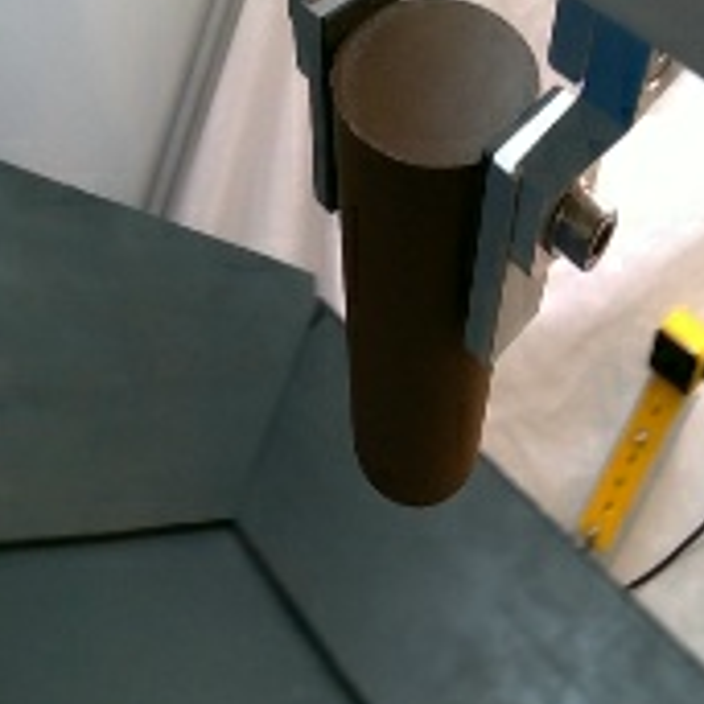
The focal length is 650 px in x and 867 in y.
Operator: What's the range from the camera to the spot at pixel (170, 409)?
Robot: Maybe 56 centimetres.
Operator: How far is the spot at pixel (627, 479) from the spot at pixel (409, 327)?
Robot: Somewhere around 50 centimetres.
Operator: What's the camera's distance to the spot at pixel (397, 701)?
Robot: I'd estimate 50 centimetres.
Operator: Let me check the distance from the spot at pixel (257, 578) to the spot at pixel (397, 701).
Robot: Roughly 15 centimetres in a straight line.
